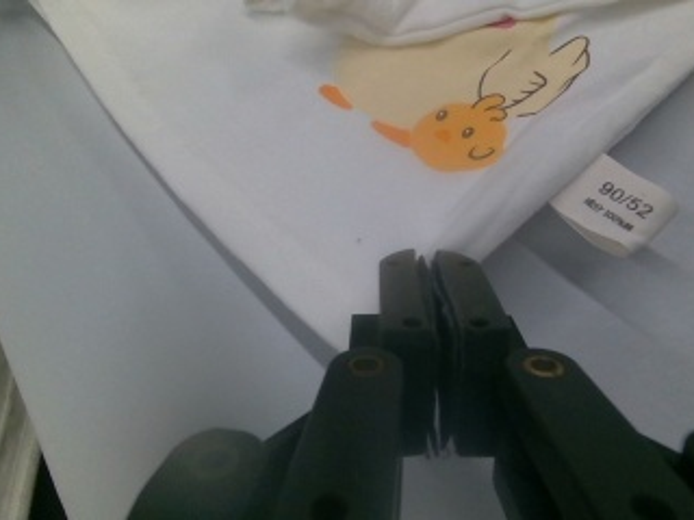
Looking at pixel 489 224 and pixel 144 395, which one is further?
pixel 144 395

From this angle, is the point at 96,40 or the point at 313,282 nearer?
the point at 313,282

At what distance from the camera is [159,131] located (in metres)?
0.191

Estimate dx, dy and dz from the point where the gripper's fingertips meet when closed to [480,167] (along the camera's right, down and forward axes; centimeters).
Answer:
(2.1, -3.3, 2.1)

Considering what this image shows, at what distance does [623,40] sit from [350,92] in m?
0.093

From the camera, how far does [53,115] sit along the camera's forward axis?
0.216 metres

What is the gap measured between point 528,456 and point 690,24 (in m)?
0.152

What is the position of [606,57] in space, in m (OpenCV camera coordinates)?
(0.082, -0.064, 0.142)

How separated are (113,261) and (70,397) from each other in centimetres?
4.6

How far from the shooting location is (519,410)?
6.3 centimetres

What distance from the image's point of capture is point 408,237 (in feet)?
0.419

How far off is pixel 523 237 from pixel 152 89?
0.166m

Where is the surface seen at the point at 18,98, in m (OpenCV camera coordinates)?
(-0.151, -0.075, 0.229)

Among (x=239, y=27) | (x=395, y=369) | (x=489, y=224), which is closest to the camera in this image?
(x=395, y=369)

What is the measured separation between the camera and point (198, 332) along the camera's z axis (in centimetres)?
14.8

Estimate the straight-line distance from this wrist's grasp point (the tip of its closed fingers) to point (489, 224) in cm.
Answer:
2.3

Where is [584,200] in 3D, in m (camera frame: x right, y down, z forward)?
(0.055, -0.014, 0.105)

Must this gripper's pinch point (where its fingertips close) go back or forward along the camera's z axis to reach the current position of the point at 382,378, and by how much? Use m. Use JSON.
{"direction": "back", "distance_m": 0.044}

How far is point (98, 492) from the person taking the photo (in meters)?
0.136

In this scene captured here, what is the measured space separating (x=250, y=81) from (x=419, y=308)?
0.468 ft

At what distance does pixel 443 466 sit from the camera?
0.110 m

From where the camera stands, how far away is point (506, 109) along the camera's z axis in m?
0.148

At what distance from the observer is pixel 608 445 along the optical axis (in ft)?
0.170

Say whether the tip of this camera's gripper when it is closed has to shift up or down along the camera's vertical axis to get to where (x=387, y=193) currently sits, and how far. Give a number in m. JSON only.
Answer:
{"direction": "up", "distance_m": 0.026}

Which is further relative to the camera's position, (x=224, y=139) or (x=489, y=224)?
(x=224, y=139)

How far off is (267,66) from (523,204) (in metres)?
0.126

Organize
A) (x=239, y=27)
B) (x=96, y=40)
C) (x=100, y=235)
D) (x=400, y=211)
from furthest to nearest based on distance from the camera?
(x=96, y=40) > (x=239, y=27) > (x=100, y=235) > (x=400, y=211)
